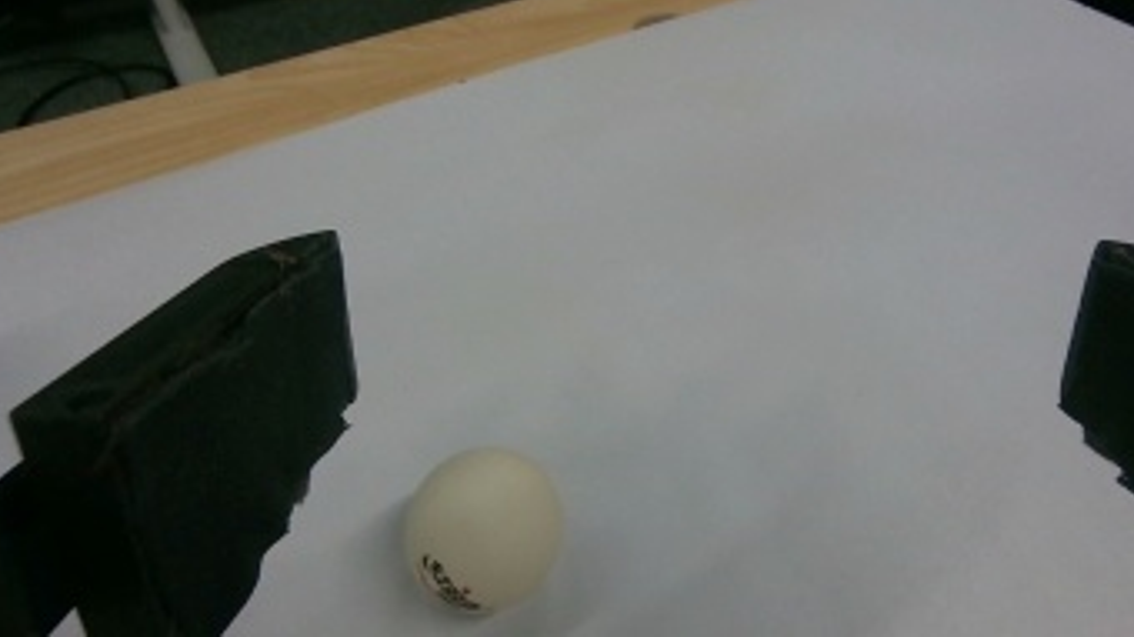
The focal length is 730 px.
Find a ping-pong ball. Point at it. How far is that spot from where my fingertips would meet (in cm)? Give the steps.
Where the fingertips would meet: pixel (702, 286), depth ~ 11.4 cm
Ping-pong ball: pixel (481, 528), depth ~ 17.2 cm
Ahead = object depth - fingertip depth = 17.2 - 11.4 = 5.8 cm
Right of the fingertips ~ -4.7 cm
Down from the fingertips ~ 6.1 cm
Total distance = sqrt(ahead**2 + right**2 + down**2) = sqrt(5.8**2 + (-4.7)**2 + 6.1**2) = 9.6 cm
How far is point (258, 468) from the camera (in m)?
0.07
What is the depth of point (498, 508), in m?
0.17
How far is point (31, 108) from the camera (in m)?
1.32
